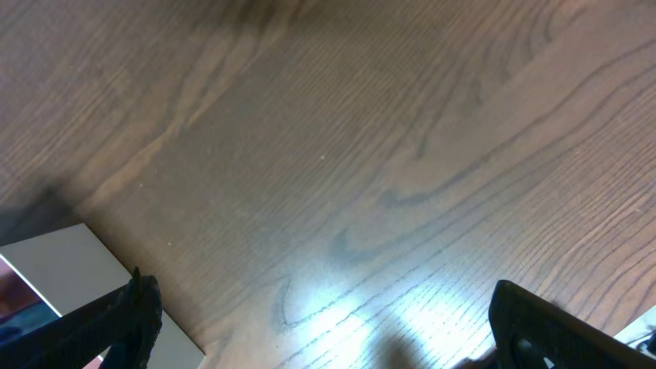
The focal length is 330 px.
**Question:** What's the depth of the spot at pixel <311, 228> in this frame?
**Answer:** 337mm

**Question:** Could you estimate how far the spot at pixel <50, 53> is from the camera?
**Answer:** 328mm

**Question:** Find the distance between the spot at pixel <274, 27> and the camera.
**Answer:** 320mm

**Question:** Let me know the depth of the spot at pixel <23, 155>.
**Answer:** 338mm

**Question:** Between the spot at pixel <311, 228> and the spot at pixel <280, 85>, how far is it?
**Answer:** 144mm

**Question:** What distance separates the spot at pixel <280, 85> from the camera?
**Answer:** 325mm

